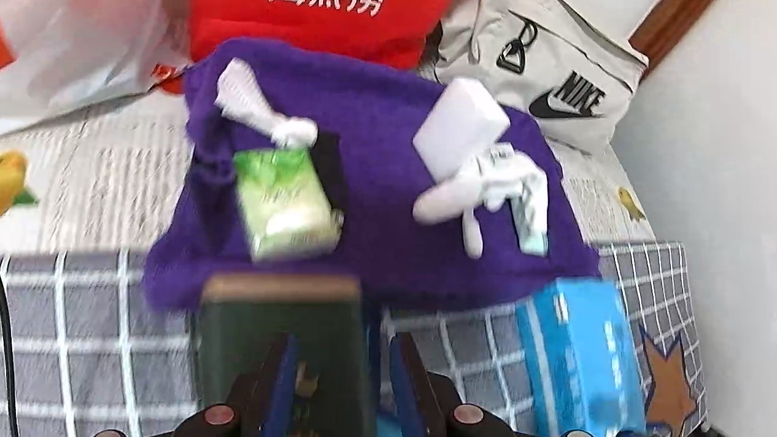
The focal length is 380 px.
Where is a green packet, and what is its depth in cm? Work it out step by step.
Position in the image: (288, 216)
Edge pixels: (241, 211), (324, 194)
Span in the image = √((324 − 241)² + (211 − 194)²) = 85 px
Actual span ≈ 5.4 cm
Depth = focal length × actual span / span in the image = 380 × 5.4 / 85 = 24.1 cm
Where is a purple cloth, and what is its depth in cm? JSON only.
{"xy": [408, 266], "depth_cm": 26.4}
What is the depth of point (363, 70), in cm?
31.3
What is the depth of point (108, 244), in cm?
21.4
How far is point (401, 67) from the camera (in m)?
0.351
